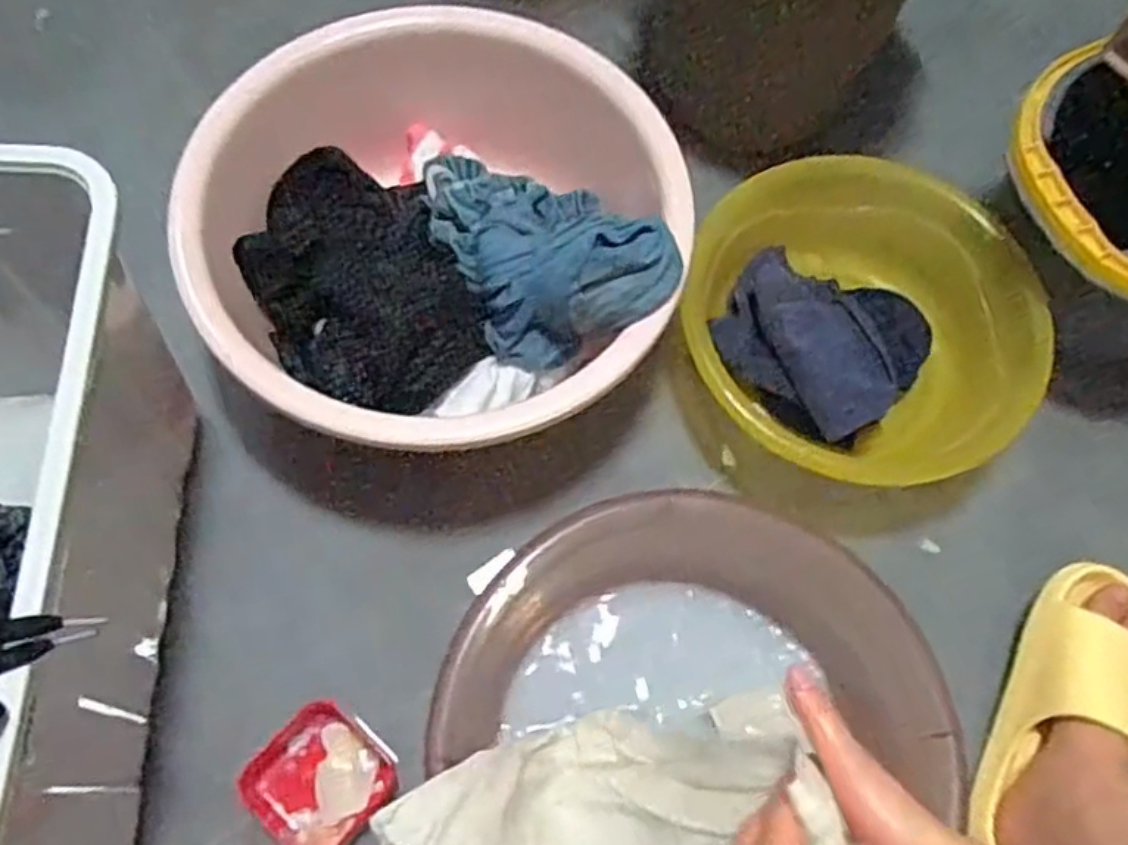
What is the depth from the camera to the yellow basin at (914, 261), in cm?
73.6
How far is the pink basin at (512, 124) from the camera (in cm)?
71.7
